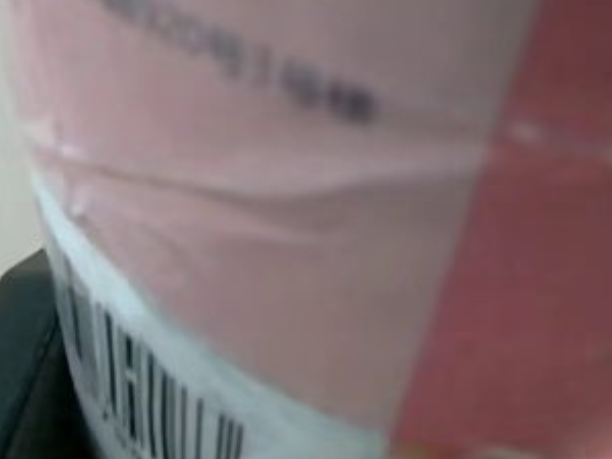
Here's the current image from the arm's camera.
[INFO] camera range to the surface at <166, 425>: 6 centimeters
[INFO] depth reading for the surface at <82, 349>: 6 centimeters
[INFO] shallower of the surface at <543, 121> and the surface at <62, 435>: the surface at <543, 121>
[INFO] lens-to-surface at <553, 39> distance: 4 centimeters
[INFO] camera depth of the surface at <384, 256>: 5 centimeters
[INFO] the surface at <178, 417> depth: 6 centimeters
[INFO] straight-line distance the surface at <62, 435> to the surface at <543, 121>: 5 centimeters
[INFO] the surface at <178, 417>–the surface at <384, 256> distance: 2 centimeters
